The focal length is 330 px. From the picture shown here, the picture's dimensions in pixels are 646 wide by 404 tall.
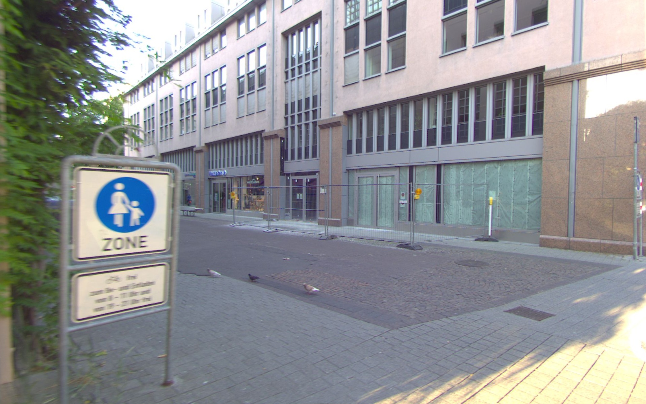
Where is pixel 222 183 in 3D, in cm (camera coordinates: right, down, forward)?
(-961, -184, 3080)

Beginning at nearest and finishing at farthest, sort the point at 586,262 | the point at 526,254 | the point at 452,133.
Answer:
1. the point at 586,262
2. the point at 526,254
3. the point at 452,133

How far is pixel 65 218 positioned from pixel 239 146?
922 inches

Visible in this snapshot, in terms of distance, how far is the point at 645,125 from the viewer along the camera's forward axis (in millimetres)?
9063

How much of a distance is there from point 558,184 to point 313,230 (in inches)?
350

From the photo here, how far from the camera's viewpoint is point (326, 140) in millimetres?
17550

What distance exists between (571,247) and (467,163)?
4.47m

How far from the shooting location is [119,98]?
288 centimetres

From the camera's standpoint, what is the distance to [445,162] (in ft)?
44.5

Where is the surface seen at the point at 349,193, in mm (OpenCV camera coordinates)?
(1279, -578, 17351)

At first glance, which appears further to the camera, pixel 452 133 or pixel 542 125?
pixel 452 133

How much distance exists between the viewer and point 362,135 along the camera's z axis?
16313 mm

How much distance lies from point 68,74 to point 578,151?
40.3 ft

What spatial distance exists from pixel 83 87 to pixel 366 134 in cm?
1442

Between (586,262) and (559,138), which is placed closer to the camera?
(586,262)

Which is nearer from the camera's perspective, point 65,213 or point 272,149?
point 65,213

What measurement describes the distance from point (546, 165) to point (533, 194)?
116 centimetres

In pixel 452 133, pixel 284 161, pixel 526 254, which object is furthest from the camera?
pixel 284 161

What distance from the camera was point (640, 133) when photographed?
9134mm

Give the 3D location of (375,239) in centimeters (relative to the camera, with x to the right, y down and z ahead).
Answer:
(181, 121, 1190)

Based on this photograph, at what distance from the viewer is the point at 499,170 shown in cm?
1214

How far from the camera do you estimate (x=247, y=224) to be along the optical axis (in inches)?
681

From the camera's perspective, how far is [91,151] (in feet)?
12.3
